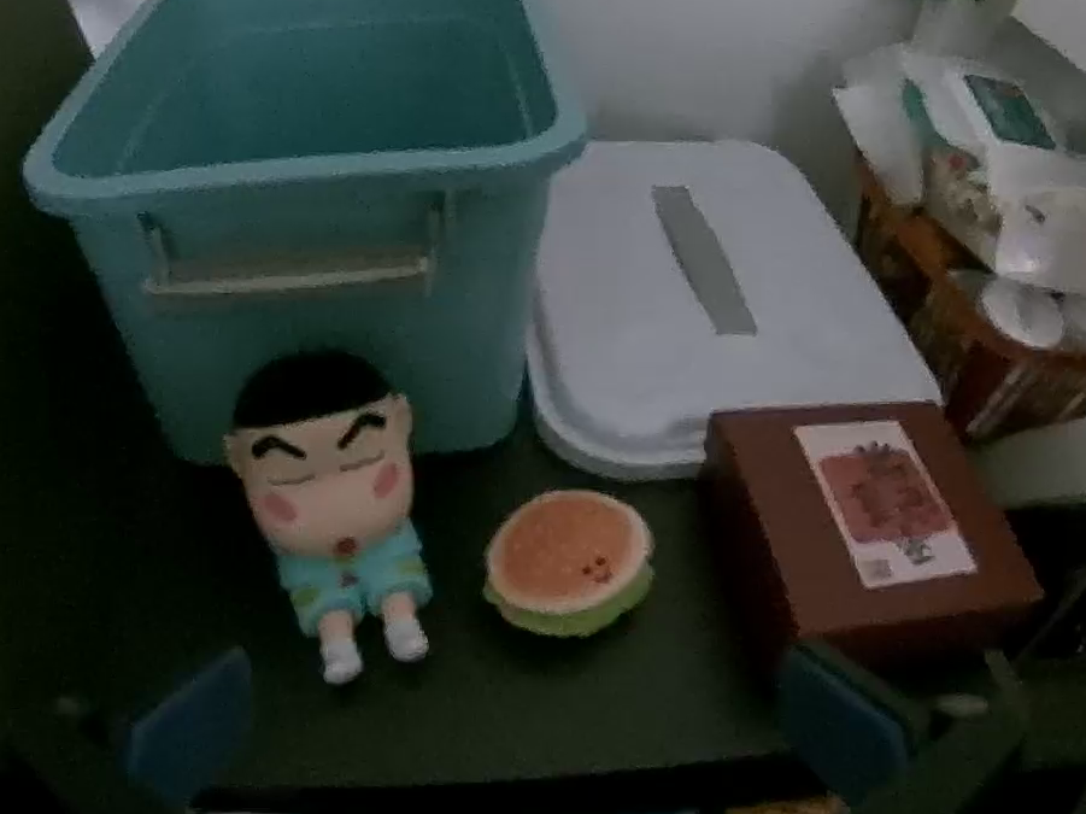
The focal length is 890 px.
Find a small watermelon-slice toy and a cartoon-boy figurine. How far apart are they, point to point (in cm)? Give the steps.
Small watermelon-slice toy: at (570, 562), depth ≈ 30.5 cm
Cartoon-boy figurine: at (316, 448), depth ≈ 27.6 cm
Difference across the image ≈ 9.1 cm
Depth difference = 30.5 - 27.6 = 2.9 cm
Straight-line distance = sqrt(difference across the image^2 + depth difference^2) = sqrt(9.1^2 + 2.9^2) = 9.6 cm
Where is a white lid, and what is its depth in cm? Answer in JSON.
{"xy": [644, 339], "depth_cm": 40.4}
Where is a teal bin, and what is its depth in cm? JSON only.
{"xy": [403, 203], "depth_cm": 27.1}
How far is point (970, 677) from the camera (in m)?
0.31
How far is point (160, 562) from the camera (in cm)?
33.0
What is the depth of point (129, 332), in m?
0.30
